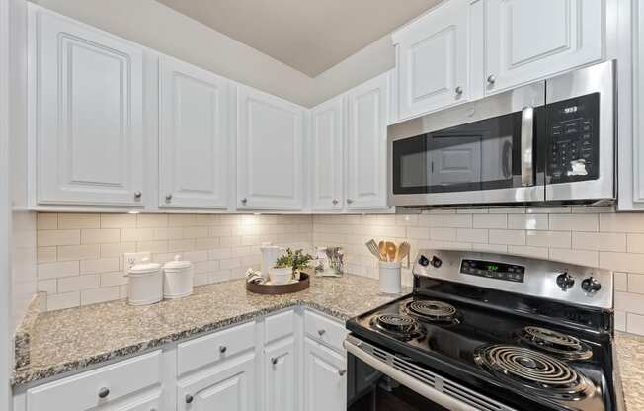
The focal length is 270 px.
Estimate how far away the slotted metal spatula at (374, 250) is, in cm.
186.5
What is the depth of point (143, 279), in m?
1.47
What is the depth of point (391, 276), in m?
1.65
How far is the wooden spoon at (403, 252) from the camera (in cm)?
173.0
